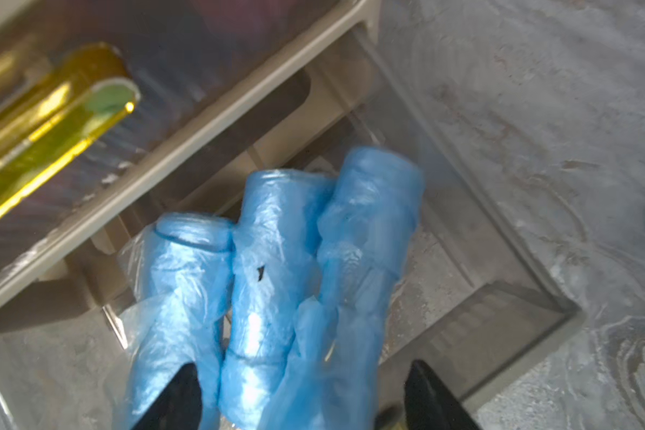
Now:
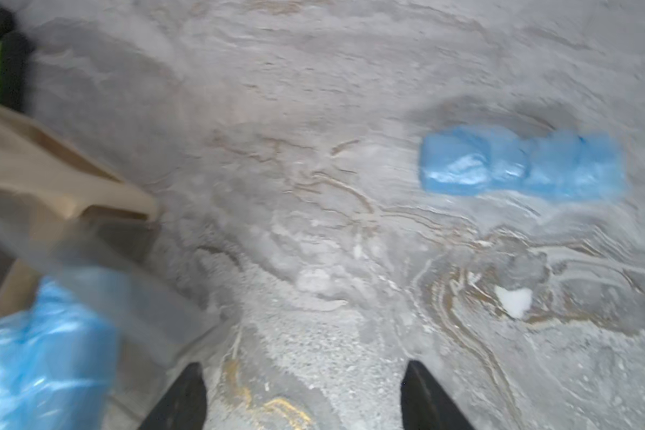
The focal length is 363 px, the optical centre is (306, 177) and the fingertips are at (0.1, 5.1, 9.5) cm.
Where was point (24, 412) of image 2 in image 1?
[315, 274]
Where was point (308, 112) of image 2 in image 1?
[552, 113]
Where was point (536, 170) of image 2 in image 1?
out of view
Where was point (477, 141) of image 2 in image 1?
out of view
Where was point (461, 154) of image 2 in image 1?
out of view
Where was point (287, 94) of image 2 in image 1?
[535, 85]
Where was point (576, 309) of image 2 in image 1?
out of view
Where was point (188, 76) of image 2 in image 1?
[435, 20]
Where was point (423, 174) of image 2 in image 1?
out of view
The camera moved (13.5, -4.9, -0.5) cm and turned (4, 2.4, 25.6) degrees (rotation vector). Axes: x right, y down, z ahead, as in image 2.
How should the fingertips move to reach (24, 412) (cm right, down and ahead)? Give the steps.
In image 1: (315, 274)
Lens distortion: small
Without the rotation = (315, 274) rotated by (-4, -2.4, -25.6) degrees = (348, 290)
Parallax in x = 348 - 24 = 324 px
Pixels from centre = 348 - 306 = 42 px
Depth = (focal length · move right - pixels from centre · move ahead) / parallax = (363 · 13.5 - 42 · (-0.5)) / 324 = (4900.5 - (-21)) / 324 = 4921.5 / 324 = 15.2 cm
Right of the camera ≈ -11.8 cm
Down from the camera ≈ 9.2 cm
Offset = (right, down, depth) - fingertips = (-11.8, 9.2, 15.2) - (0.1, 5.1, 9.5) = (-11.9, 4.1, 5.7) cm
Between the fingers? no
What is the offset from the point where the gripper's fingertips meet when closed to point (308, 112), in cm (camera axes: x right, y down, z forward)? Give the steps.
In image 1: (552, 113)
Lens distortion: small
Without the rotation = (552, 113) rotated by (-4, -2.4, -25.6) degrees = (483, 47)
Parallax in x = 483 - 308 = 175 px
Pixels from centre = 483 - 306 = 177 px
Depth = (focal length · move right - pixels from centre · move ahead) / parallax = (363 · 13.5 - 177 · (-0.5)) / 175 = (4900.5 - (-88.5)) / 175 = 4989 / 175 = 28.5 cm
Right of the camera ≈ 0.2 cm
Down from the camera ≈ -4.8 cm
Offset = (right, down, depth) - fingertips = (0.2, -4.8, 28.5) - (0.1, 5.1, 9.5) = (0.1, -9.9, 19.0) cm
Between the fingers? no
